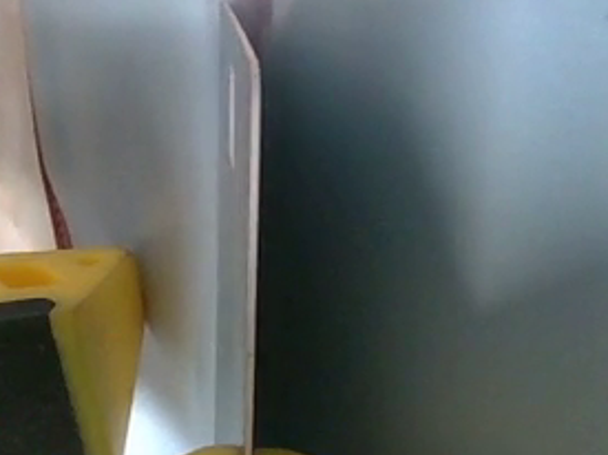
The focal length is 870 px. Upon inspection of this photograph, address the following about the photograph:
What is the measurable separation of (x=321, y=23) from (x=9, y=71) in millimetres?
149

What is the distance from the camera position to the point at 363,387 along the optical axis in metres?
0.10

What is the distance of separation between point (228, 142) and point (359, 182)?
0.03 metres

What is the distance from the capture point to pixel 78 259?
0.469ft

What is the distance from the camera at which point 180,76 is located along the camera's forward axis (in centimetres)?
12.6

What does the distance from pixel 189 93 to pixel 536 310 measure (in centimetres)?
6.6

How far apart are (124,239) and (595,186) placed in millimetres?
100

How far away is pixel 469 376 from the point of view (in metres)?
0.08

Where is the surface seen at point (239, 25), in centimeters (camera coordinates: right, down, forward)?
(-0.8, -2.4, 10.3)

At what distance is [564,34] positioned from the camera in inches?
2.76

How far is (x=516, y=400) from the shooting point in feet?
0.26

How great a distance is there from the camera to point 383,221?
0.09m

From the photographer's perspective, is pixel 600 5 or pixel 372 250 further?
pixel 372 250

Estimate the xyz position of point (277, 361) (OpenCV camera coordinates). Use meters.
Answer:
(-0.004, 0.017, 0.112)

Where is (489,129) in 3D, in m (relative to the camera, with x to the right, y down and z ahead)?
(0.016, -0.009, 0.078)

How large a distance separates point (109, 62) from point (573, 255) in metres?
0.10

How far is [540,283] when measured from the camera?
0.08 metres

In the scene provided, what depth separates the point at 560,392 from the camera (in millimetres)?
76
